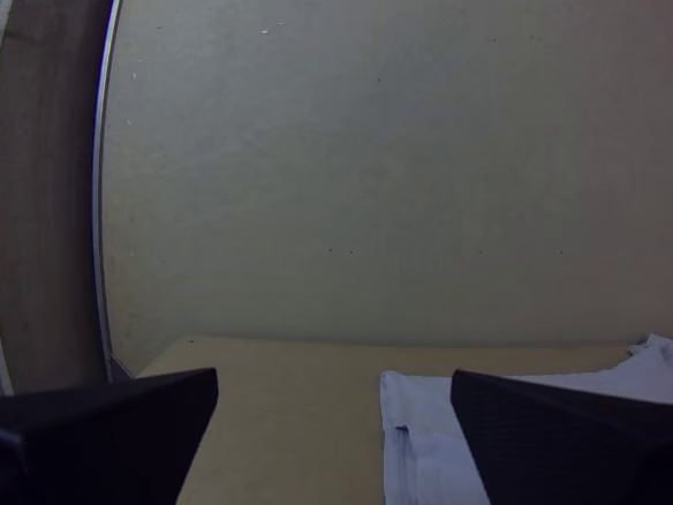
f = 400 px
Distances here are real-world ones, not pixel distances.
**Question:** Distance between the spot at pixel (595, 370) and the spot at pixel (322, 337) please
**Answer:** Roughly 0.405 m

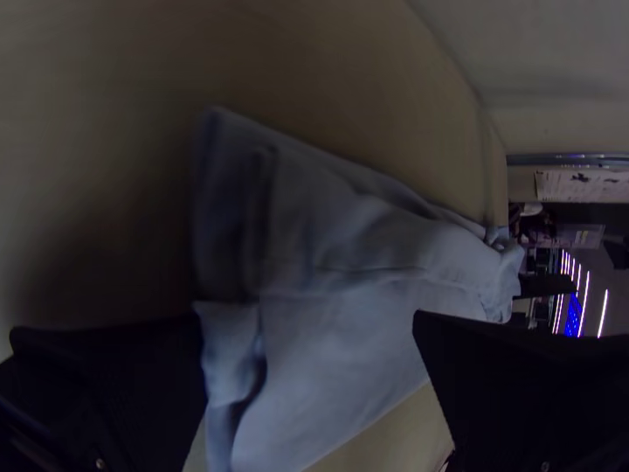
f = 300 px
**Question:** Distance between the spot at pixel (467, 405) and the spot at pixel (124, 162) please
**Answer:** Roughly 0.135 m

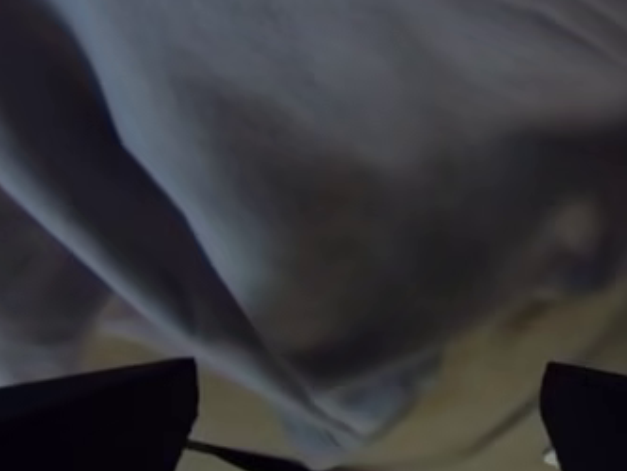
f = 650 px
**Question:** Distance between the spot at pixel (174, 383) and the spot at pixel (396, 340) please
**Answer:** Roughly 0.037 m

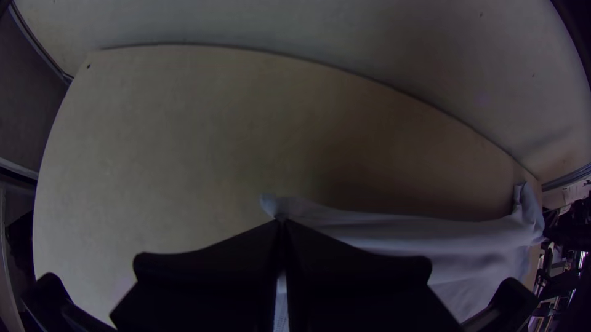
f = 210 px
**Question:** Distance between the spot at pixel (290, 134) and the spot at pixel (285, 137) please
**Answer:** Roughly 0.005 m

